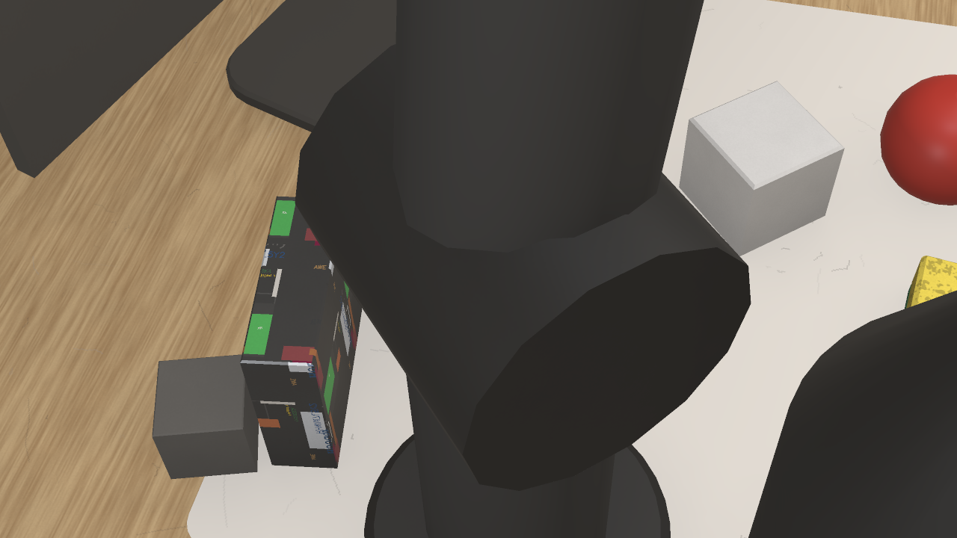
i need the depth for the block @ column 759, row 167 Approx. 22.0 inches
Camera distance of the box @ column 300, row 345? Approx. 18.6 inches
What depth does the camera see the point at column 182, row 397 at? Approx. 20.1 inches
